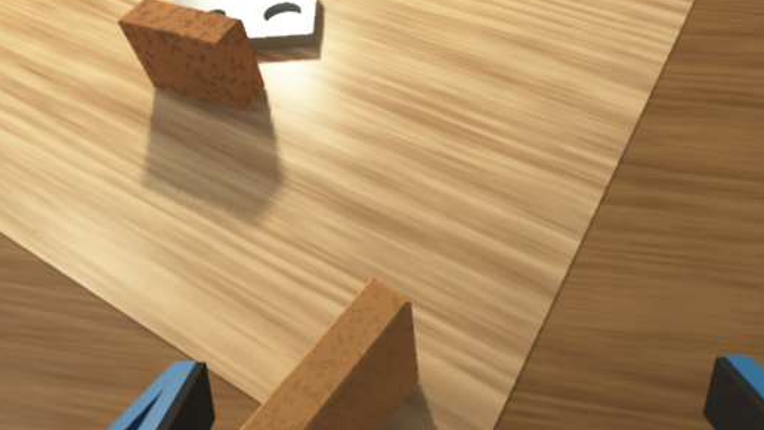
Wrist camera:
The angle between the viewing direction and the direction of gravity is 36°.
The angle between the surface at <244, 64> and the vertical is 0°.
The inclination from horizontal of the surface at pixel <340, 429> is 90°.
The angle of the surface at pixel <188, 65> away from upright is 0°.
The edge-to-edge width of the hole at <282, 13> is 2 cm.
